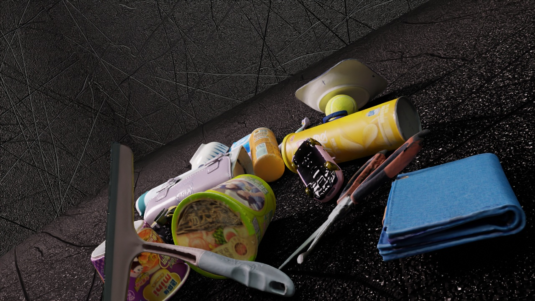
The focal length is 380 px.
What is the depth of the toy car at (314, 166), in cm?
54.6
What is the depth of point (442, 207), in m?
0.312
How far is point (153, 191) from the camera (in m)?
0.908
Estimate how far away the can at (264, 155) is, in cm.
76.0
